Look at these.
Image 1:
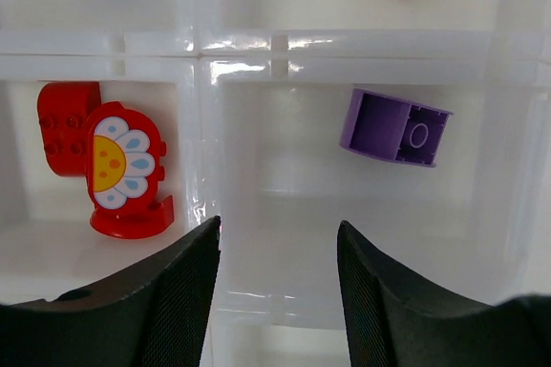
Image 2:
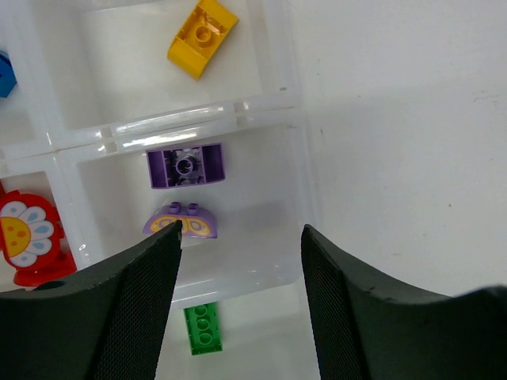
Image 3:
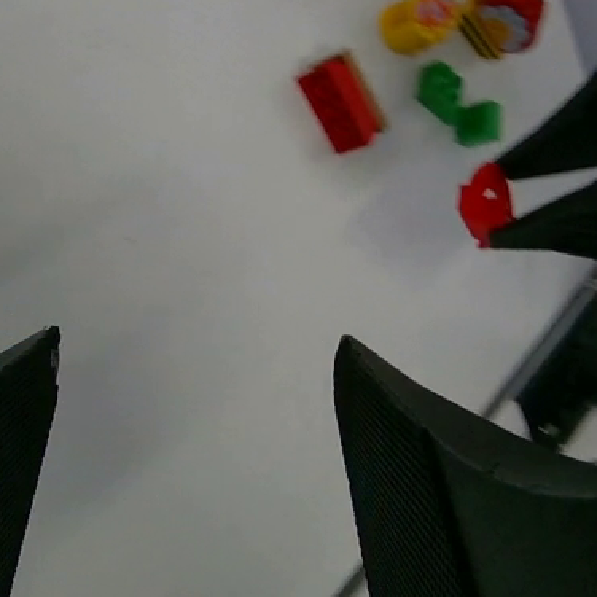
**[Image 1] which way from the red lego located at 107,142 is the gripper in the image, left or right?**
Right.

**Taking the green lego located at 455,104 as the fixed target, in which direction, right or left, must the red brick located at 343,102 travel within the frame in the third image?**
Right.

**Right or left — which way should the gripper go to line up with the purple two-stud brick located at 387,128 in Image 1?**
Right.

